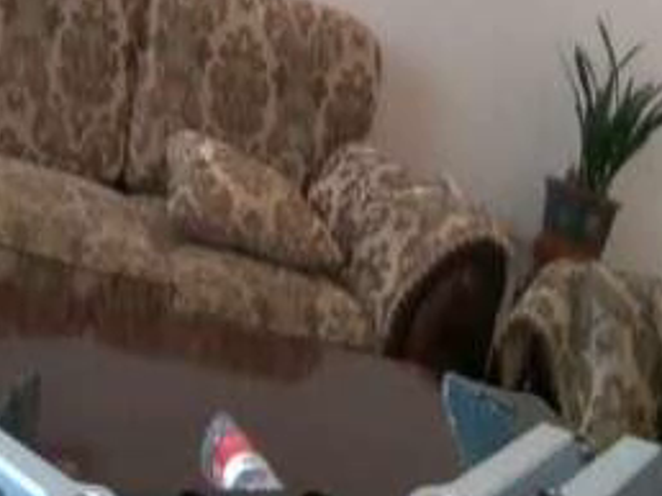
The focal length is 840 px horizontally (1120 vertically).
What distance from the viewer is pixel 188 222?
6.718 feet

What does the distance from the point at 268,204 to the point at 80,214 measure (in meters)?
0.49

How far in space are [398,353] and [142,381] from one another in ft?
3.40

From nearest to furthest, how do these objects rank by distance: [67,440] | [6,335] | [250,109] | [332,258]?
[67,440] < [6,335] < [332,258] < [250,109]

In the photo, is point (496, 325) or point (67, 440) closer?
point (67, 440)

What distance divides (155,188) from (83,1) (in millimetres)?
455

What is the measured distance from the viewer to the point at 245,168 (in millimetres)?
2212

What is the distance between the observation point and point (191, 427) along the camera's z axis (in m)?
1.13

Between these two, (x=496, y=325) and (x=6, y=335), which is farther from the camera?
(x=496, y=325)

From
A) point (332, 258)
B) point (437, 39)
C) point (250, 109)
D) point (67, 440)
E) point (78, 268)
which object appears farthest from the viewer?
point (437, 39)

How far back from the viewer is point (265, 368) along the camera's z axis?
1.40 meters

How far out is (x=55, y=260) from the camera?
5.600 ft

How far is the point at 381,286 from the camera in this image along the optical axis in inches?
83.95

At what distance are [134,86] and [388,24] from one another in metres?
1.02

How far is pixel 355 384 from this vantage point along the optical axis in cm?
149.5

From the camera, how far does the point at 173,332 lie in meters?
1.39

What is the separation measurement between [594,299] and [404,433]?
2.601 ft

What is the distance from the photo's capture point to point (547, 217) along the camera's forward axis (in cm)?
324.7

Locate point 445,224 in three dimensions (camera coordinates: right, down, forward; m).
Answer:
(0.270, -0.050, 2.131)

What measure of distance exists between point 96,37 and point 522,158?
1.74 metres

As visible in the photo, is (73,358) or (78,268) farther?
(78,268)

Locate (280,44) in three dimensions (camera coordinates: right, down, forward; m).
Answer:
(-0.156, -0.464, 2.510)

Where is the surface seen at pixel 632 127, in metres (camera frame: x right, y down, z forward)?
(1.039, -0.331, 3.116)
